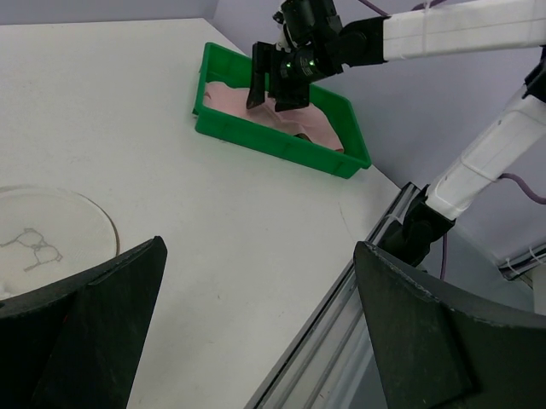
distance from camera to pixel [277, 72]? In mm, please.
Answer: 564 mm
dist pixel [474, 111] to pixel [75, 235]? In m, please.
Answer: 0.77 m
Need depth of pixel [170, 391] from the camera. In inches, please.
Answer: 14 in
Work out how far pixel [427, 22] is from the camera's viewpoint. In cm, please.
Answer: 40 cm
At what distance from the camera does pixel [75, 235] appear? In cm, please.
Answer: 40 cm
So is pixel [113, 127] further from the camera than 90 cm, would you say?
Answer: No
